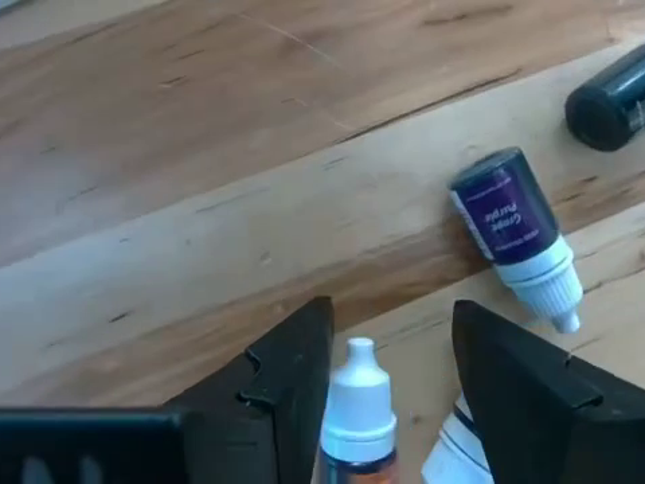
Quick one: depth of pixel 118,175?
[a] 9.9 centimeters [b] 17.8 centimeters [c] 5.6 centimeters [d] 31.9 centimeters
[a]

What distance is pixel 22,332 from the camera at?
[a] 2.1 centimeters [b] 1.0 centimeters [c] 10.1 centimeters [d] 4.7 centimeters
[c]

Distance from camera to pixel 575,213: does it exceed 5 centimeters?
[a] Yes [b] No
[a]

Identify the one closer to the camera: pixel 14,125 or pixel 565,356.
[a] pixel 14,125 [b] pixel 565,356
[b]

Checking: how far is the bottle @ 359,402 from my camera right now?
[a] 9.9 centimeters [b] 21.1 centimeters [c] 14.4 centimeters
[a]

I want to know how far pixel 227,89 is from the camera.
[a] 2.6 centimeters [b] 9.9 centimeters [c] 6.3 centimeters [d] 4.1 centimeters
[b]

